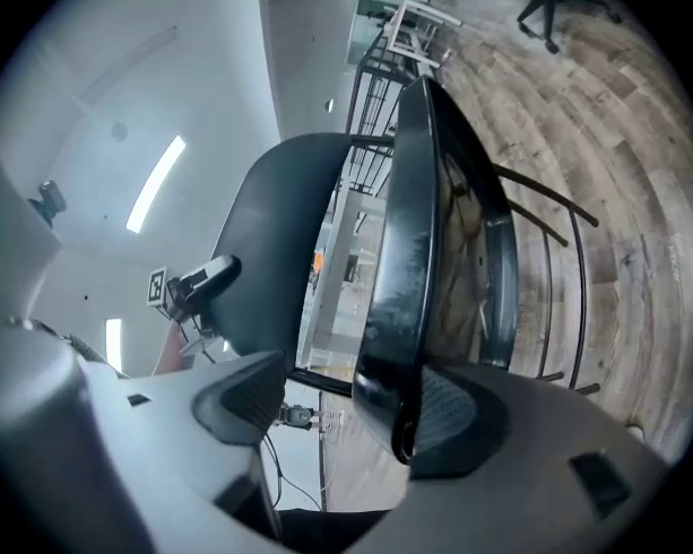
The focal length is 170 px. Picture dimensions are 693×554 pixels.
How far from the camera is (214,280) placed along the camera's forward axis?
226 mm

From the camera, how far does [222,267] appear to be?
22.6cm

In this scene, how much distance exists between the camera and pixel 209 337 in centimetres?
22.4

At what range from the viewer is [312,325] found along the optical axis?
48.2 centimetres

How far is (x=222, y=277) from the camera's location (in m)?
0.23
